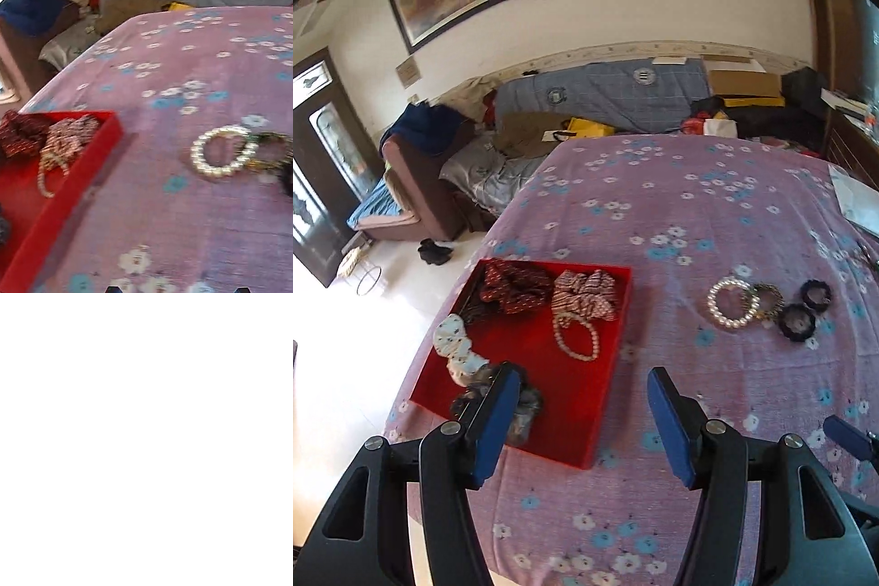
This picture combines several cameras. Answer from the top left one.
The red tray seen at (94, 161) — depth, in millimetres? 317 millimetres
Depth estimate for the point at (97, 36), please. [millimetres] 1796 millimetres
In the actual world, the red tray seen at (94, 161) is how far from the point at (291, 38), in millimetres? 417 millimetres
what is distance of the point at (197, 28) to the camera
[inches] 22.9 inches
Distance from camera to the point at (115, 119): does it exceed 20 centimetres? yes
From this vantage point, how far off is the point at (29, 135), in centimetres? 39.1 centimetres
